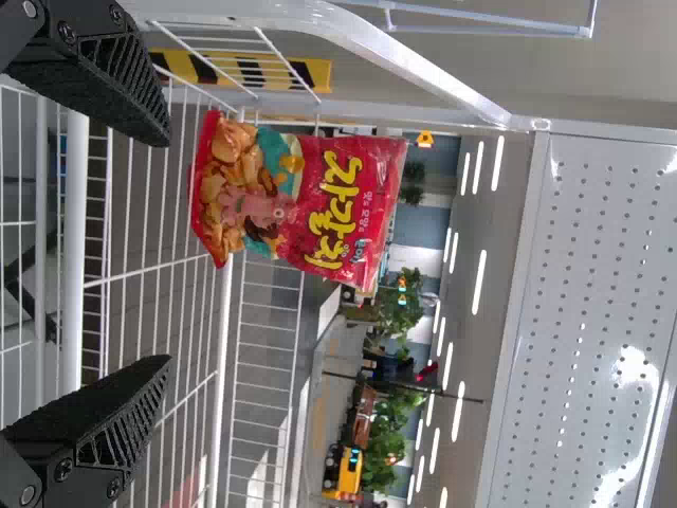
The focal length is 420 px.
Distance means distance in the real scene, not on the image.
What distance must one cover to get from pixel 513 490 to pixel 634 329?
0.781ft

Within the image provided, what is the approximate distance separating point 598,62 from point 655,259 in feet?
3.817

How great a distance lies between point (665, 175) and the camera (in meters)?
0.436

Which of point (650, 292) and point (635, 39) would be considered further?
point (635, 39)

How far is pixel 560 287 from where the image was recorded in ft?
1.522

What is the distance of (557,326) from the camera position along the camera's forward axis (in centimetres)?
47.0

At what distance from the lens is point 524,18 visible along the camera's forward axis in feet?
4.368

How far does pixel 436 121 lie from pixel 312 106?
14.2 centimetres

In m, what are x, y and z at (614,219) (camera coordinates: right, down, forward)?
(0.300, -0.033, 0.447)

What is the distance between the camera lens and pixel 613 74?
4.291ft

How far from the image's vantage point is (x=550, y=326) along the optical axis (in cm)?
47.1

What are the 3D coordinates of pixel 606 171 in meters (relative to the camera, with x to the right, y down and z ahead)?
(0.290, -0.084, 0.443)

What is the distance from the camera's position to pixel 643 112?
4.620ft

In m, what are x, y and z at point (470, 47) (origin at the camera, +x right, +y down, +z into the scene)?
(0.441, -0.676, 1.374)

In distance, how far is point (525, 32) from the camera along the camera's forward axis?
1.194 m

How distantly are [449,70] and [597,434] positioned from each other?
1235 millimetres

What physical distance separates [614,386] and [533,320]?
0.118 m

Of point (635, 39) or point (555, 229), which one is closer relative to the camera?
point (555, 229)

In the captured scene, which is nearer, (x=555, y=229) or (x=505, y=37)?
(x=555, y=229)

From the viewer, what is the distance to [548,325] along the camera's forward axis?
0.471 meters

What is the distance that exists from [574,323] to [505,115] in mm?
246
